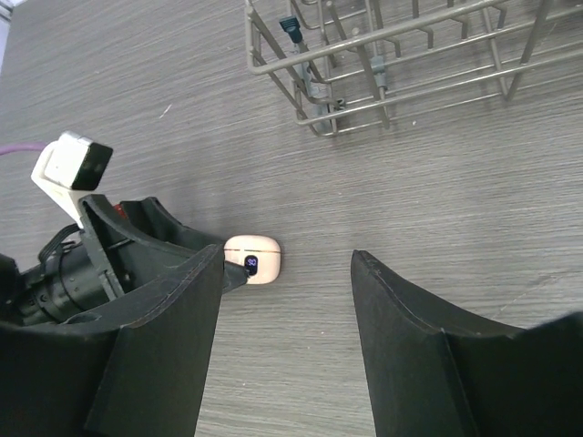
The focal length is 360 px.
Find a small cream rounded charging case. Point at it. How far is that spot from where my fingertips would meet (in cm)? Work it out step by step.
Where the fingertips would meet: pixel (286, 261), depth ≈ 14.9 cm
Small cream rounded charging case: pixel (256, 252), depth ≈ 32.3 cm
Forward = object depth − fingertip depth = 32.3 − 14.9 = 17.4 cm
Right of the fingertips ≈ -3.0 cm
Down from the fingertips ≈ 1.3 cm
Total distance = √(forward² + right² + down²) = √(17.4² + (-3.0)² + 1.3²) = 17.7 cm
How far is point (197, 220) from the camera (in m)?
0.398
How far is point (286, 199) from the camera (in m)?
0.357
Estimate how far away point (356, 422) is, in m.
0.287
